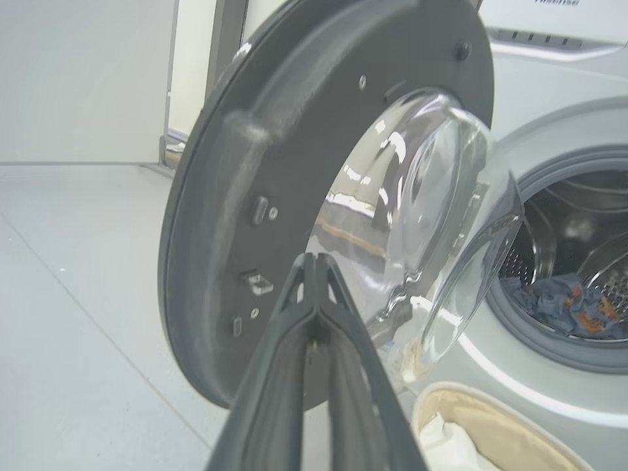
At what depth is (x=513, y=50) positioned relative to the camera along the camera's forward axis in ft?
1.462

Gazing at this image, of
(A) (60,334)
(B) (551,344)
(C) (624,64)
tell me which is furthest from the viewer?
(A) (60,334)

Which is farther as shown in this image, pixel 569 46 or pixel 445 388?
pixel 445 388

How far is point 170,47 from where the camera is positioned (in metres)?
1.803

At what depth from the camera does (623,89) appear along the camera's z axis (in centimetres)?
39.1

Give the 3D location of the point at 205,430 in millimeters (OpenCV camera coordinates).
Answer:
(-208, 373, 621)

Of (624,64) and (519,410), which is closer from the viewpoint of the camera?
(624,64)

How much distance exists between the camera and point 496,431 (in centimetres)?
55.2

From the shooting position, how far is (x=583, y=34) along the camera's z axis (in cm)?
39.8

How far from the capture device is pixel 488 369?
1.903 ft

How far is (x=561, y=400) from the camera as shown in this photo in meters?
0.527

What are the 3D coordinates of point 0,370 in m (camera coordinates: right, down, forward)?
(-0.623, 0.269, 0.627)

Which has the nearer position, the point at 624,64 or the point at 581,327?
the point at 624,64

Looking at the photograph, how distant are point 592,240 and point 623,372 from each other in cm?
38.4

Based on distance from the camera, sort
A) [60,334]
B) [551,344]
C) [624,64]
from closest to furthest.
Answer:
[624,64] < [551,344] < [60,334]

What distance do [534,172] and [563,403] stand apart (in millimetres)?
392

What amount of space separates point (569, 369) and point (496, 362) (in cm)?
11.1

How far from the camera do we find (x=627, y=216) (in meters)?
0.685

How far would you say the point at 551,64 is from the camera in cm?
42.6

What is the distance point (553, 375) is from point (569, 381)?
2.3 centimetres

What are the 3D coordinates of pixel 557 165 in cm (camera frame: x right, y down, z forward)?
(36.7, -10.5, 46.8)

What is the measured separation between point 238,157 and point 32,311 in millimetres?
943
